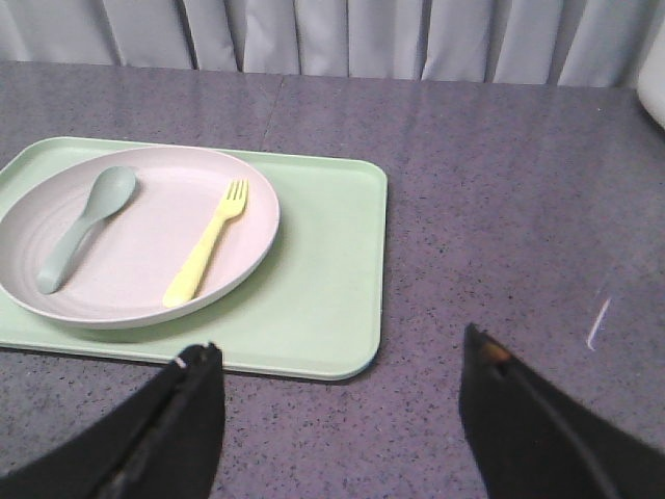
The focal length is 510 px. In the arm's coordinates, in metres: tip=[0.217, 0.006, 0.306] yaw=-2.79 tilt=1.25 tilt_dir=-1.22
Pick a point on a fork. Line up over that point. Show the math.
Fork: pixel (206, 257)
Spot straight below the gripper: below the picture
Offset right in the picture ≈ -0.108 m
Offset up in the picture ≈ 0.244 m
Picture right, in the arm's axes = (cos(yaw), sin(yaw)) = (cos(-2.79), sin(-2.79)) = (-0.939, -0.344)
Picture up, in the arm's axes = (-sin(yaw), cos(yaw)) = (0.344, -0.939)
Move = offset right × picture right + offset up × picture up = -0.108 × (-0.939, -0.344) + 0.244 × (0.344, -0.939) = (0.185, -0.192) m
Goal = tip + move = (0.217, 0.006) + (0.185, -0.192) = (0.402, -0.186) m
Distance to move = √(0.185² + (-0.192)²) = 0.267 m
Already lined up (within 0.02 m)? 0.267 ≥ 0.02, so no
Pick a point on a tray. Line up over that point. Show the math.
Tray: pixel (323, 301)
Spot straight below the gripper: below the picture
Offset right in the picture ≈ -0.013 m
Offset up in the picture ≈ 0.206 m
Picture right, in the arm's axes = (cos(yaw), sin(yaw)) = (cos(-2.79), sin(-2.79)) = (-0.939, -0.344)
Picture up, in the arm's axes = (-sin(yaw), cos(yaw)) = (0.344, -0.939)
Move = offset right × picture right + offset up × picture up = -0.013 × (-0.939, -0.344) + 0.206 × (0.344, -0.939) = (0.083, -0.189) m
Goal = tip + move = (0.217, 0.006) + (0.083, -0.189) = (0.300, -0.183) m
Distance to move = √(0.083² + (-0.189)²) = 0.206 m
Already lined up (within 0.02 m)? 0.206 ≥ 0.02, so no
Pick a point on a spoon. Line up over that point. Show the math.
Spoon: pixel (82, 222)
Spot straight below the gripper: below the picture
Offset right in the picture ≈ -0.224 m
Offset up in the picture ≈ 0.288 m
Picture right, in the arm's axes = (cos(yaw), sin(yaw)) = (cos(-2.79), sin(-2.79)) = (-0.939, -0.344)
Picture up, in the arm's axes = (-sin(yaw), cos(yaw)) = (0.344, -0.939)
Move = offset right × picture right + offset up × picture up = -0.224 × (-0.939, -0.344) + 0.288 × (0.344, -0.939) = (0.309, -0.193) m
Goal = tip + move = (0.217, 0.006) + (0.309, -0.193) = (0.526, -0.187) m
Distance to move = √(0.309² + (-0.193)²) = 0.364 m
Already lined up (within 0.02 m)? 0.364 ≥ 0.02, so no
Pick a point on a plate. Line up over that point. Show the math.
Plate: pixel (136, 234)
Spot straight below the gripper: below the picture
Offset right in the picture ≈ -0.179 m
Offset up in the picture ≈ 0.283 m
Picture right, in the arm's axes = (cos(yaw), sin(yaw)) = (cos(-2.79), sin(-2.79)) = (-0.939, -0.344)
Picture up, in the arm's axes = (-sin(yaw), cos(yaw)) = (0.344, -0.939)
Move = offset right × picture right + offset up × picture up = -0.179 × (-0.939, -0.344) + 0.283 × (0.344, -0.939) = (0.265, -0.204) m
Goal = tip + move = (0.217, 0.006) + (0.265, -0.204) = (0.482, -0.198) m
Distance to move = √(0.265² + (-0.204)²) = 0.334 m
Already lined up (within 0.02 m)? 0.334 ≥ 0.02, so no
